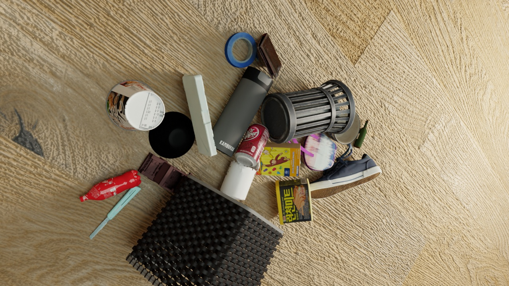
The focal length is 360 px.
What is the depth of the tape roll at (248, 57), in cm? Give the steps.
Endpoints: (240, 32), (240, 67)
Actual size ≈ 9.7 cm
Size in pixels = 67 - 32 = 35 px
Depth = focal length × actual size / size in pixels = 360 × 9.7 / 35 = 99.8 cm
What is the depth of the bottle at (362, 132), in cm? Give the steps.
Endpoints: (368, 120), (356, 147)
Actual size ≈ 10.6 cm
Size in pixels = √((368 - 356)² + (147 - 120)²) = 30 px
Depth = focal length × actual size / size in pixels = 360 × 10.6 / 30 = 127.2 cm
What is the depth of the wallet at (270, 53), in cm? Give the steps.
Endpoints: (260, 38), (277, 76)
Actual size ≈ 11.4 cm
Size in pixels = √((277 - 260)² + (76 - 38)²) = 42 px
Depth = focal length × actual size / size in pixels = 360 × 11.4 / 42 = 97.7 cm
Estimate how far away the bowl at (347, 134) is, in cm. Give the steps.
Endpoints: (329, 136), (358, 115)
Actual size ≈ 11.9 cm
Size in pixels = √((358 - 329)² + (136 - 115)²) = 36 px
Depth = focal length × actual size / size in pixels = 360 × 11.9 / 36 = 119.0 cm
